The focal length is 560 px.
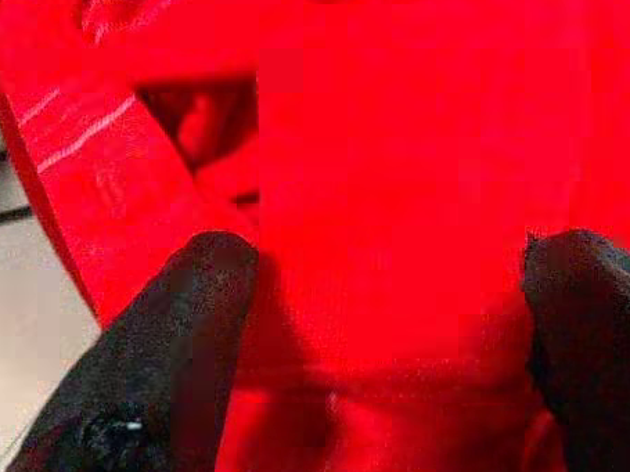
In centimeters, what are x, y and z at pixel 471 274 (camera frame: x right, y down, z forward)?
(3.1, 0.8, 11.1)

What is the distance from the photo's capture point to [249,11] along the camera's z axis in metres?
0.14

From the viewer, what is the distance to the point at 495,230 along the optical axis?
0.376 ft

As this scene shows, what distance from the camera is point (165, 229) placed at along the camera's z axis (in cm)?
12.8

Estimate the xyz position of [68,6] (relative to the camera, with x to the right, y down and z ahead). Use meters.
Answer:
(-0.065, -0.061, 0.147)

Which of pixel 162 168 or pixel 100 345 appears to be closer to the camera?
pixel 100 345

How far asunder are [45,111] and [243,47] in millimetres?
52

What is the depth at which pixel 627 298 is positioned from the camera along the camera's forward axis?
0.240ft

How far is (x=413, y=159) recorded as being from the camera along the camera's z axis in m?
0.12

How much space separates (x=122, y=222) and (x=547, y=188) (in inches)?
3.83

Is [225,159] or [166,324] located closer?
[166,324]

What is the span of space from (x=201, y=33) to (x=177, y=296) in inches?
3.41

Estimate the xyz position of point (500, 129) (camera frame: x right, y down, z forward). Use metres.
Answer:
(0.043, -0.025, 0.127)

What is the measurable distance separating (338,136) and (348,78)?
16 millimetres

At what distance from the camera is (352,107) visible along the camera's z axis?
12.8cm

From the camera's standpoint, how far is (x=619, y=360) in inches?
2.83

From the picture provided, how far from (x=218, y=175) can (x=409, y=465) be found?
7.7 centimetres

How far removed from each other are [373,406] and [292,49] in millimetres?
84

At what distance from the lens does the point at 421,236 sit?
114mm

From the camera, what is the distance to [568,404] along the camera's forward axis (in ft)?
0.28

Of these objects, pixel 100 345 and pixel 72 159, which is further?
pixel 72 159
